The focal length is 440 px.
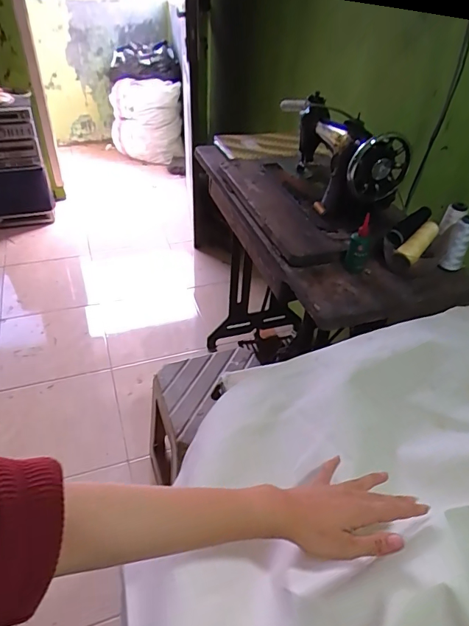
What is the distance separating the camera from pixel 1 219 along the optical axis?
2245 millimetres

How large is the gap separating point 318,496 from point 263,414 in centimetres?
19.3

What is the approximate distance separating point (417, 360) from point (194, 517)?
1.494 feet

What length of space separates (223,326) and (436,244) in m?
0.909

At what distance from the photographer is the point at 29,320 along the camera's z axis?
5.817ft

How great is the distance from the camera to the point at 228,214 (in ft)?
3.775

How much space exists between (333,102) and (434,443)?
870 mm

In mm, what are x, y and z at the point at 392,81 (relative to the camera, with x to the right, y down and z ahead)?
(398, -584, 1108)

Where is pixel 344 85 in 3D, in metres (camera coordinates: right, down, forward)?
(0.272, -0.558, 1.079)

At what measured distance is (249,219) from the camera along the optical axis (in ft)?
3.381

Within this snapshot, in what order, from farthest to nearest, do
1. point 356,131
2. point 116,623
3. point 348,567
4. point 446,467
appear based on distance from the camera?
1. point 116,623
2. point 356,131
3. point 446,467
4. point 348,567

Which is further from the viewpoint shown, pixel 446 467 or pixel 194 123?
pixel 194 123

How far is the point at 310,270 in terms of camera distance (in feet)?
2.894

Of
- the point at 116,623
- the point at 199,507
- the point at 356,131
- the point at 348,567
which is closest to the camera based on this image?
the point at 199,507

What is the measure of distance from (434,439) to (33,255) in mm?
2063

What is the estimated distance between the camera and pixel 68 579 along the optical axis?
1024 millimetres

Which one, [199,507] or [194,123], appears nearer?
[199,507]

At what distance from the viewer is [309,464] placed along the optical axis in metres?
0.554

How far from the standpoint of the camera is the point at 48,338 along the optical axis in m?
1.720

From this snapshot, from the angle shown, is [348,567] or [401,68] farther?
[401,68]

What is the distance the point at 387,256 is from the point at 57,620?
3.564ft

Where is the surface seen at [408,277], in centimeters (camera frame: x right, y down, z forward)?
(33.5, -6.8, 84.6)

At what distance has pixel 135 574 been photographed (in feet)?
1.669
